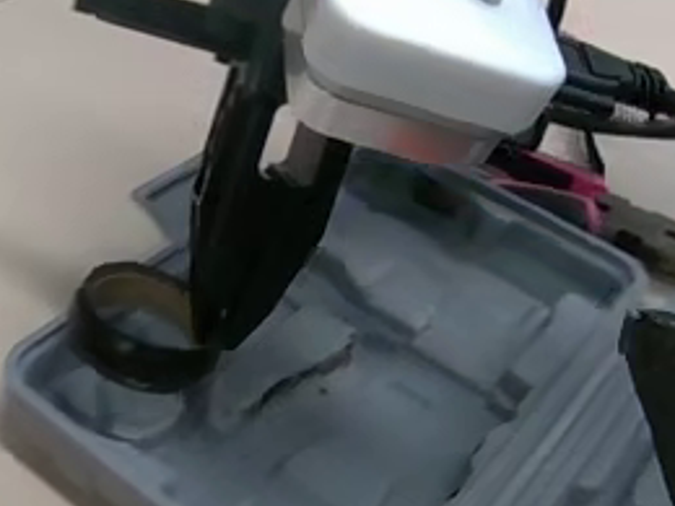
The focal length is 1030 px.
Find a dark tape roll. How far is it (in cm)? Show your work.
Location: (118, 291)
Edge pixels: (104, 265), (166, 393)
Span in pixels = sqrt((166 - 104)^2 + (393 - 265)^2) = 142 px
Real span: about 3.8 cm
Depth = focal length * real span / span in pixels = 1030 * 3.8 / 142 = 27.6 cm
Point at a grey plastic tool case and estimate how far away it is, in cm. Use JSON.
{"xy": [424, 447], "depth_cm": 28.9}
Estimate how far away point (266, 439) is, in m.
0.28
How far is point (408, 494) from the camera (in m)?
0.27
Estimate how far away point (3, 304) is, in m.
0.32
